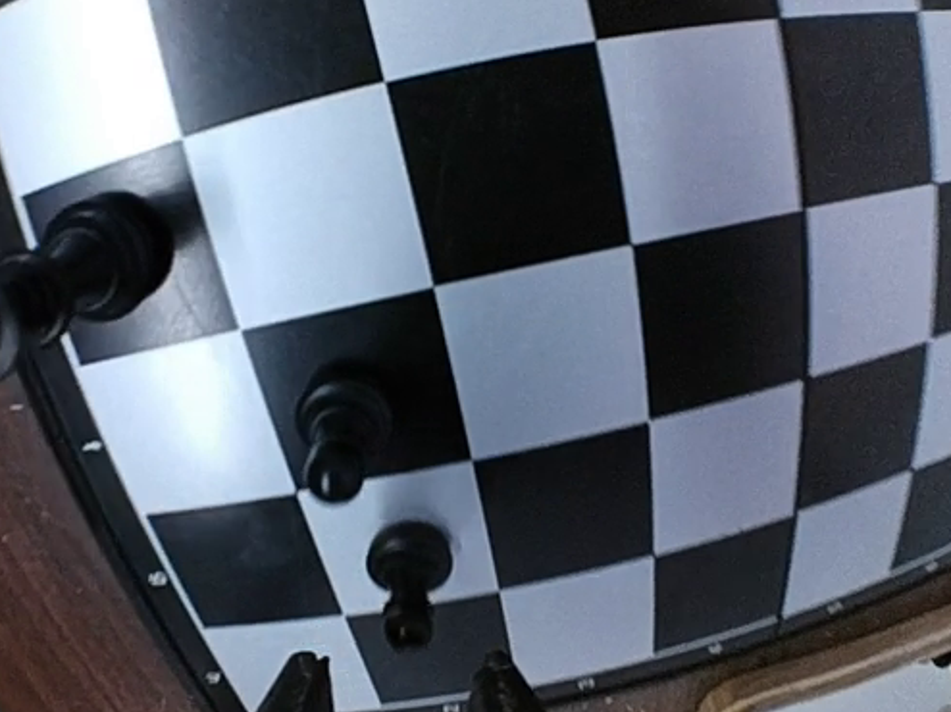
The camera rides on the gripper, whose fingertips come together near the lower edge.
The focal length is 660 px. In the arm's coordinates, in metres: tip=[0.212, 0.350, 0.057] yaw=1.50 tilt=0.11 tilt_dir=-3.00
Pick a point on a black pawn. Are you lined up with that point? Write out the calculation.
Black pawn: pixel (411, 551)
Going straight down, the gripper lands at: (400, 648)
Offset right in the image ≈ 0.001 m
Offset up in the image ≈ 0.009 m
Image right, in the arm's axes = (cos(yaw), sin(yaw)) = (cos(1.50), sin(1.50)) = (0.071, 0.997)
Image up, in the arm's axes = (-sin(yaw), cos(yaw)) = (-0.997, 0.071)
Move = offset right * image right + offset up * image up = 0.001 * (0.071, 0.997) + 0.009 * (-0.997, 0.071) = (-0.009, 0.002) m
New position = tip + move = (0.212, 0.350) + (-0.009, 0.002) = (0.203, 0.352) m
Distance to move = sqrt((-0.009)^2 + 0.002^2) = 0.009 m
Lined up (within 0.02 m)? 0.009 < 0.02, so yes
